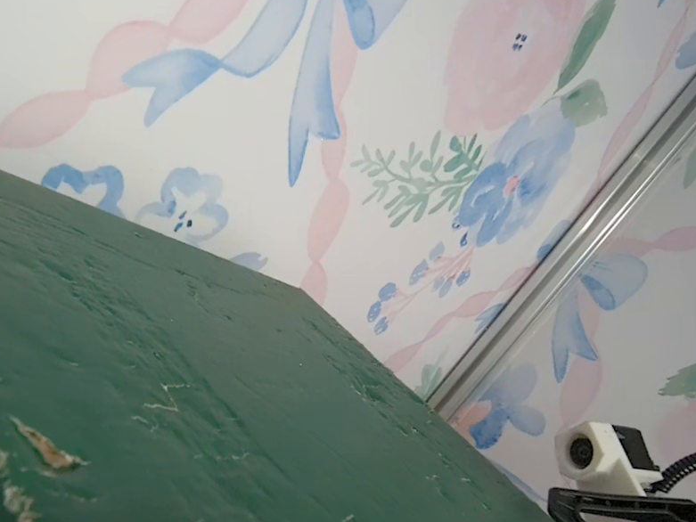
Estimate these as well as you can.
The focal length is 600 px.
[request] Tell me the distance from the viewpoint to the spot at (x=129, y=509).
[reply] 10.9 cm
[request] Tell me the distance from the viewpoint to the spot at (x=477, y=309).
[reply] 74.8 cm
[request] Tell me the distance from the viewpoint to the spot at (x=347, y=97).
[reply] 43.2 cm
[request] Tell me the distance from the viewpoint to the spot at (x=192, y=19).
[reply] 32.4 cm
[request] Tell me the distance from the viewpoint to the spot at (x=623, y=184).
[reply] 75.5 cm
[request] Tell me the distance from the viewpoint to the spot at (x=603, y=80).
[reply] 65.0 cm
